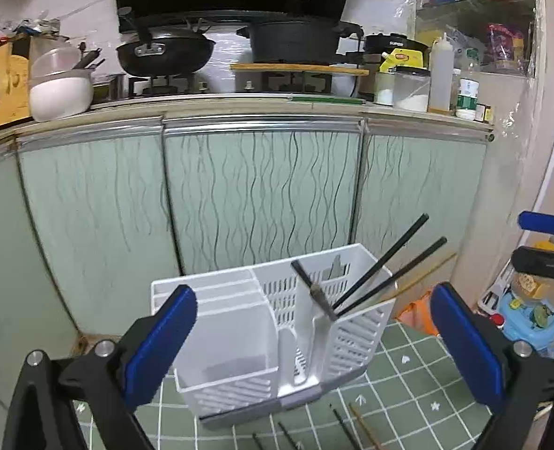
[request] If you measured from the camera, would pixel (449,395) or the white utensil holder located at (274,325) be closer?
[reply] The white utensil holder located at (274,325), it seems.
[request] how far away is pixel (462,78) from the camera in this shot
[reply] Roughly 64cm.
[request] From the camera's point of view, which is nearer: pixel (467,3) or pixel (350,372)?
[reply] Pixel (350,372) is in front.
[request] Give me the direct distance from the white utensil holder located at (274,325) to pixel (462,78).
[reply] Around 86cm.
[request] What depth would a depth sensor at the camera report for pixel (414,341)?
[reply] That's 41cm.
